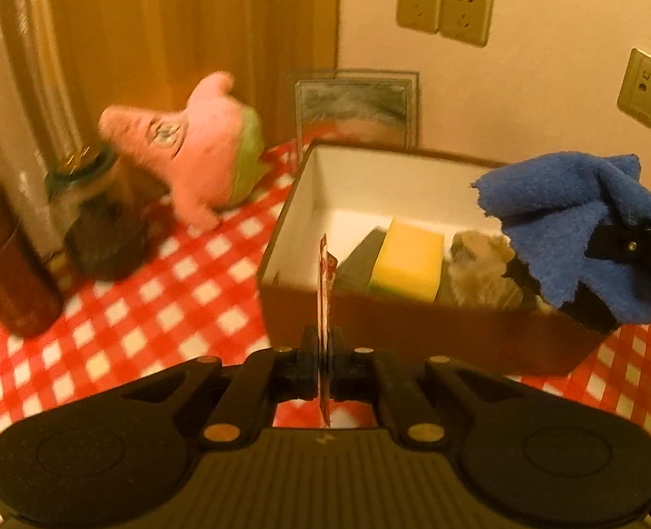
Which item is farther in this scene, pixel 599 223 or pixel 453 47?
pixel 453 47

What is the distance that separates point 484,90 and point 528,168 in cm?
37.9

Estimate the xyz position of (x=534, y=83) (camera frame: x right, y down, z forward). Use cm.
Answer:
(29.4, -25.0, 37.7)

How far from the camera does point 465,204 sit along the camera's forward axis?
45.4 centimetres

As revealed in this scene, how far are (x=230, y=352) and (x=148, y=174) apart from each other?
1.017ft

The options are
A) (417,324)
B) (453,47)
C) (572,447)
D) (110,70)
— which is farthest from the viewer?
(453,47)

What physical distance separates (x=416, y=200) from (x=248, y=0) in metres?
0.405

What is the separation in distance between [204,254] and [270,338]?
17.8 centimetres

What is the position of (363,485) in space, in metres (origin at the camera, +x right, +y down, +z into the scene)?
(0.006, 0.036, 0.049)

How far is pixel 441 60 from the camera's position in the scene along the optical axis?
46.7 centimetres

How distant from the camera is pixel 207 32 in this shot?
1.350 feet

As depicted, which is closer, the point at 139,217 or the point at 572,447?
the point at 572,447

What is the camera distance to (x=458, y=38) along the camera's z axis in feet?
1.379

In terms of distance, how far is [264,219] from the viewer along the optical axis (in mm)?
489

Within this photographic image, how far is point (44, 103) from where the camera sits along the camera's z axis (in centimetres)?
30.1

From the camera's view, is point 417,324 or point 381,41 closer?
point 417,324

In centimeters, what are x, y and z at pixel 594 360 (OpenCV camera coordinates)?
(32.8, 12.2, 32.2)

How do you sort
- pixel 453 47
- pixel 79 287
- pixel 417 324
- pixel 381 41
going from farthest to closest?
pixel 381 41, pixel 453 47, pixel 79 287, pixel 417 324

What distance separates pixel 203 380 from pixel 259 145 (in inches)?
17.65

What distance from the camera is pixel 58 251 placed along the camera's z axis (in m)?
0.433

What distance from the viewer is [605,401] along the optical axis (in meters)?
0.284

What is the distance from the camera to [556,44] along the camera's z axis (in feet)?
1.042

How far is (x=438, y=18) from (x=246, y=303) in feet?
1.640
